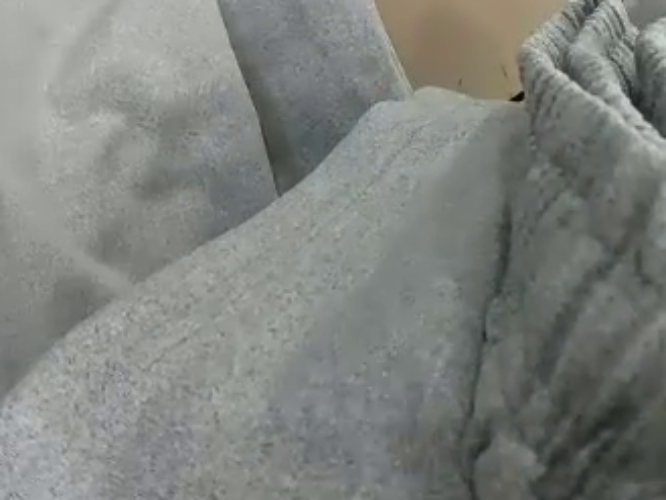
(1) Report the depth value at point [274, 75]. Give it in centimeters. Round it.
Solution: About 32 centimeters.
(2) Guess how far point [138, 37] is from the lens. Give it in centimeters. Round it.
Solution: About 27 centimeters.
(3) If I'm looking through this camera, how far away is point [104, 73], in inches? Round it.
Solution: About 10 inches.
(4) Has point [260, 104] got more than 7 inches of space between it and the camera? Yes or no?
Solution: Yes.
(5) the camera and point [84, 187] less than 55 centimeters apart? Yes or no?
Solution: Yes.
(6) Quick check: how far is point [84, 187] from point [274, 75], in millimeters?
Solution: About 108 millimeters.
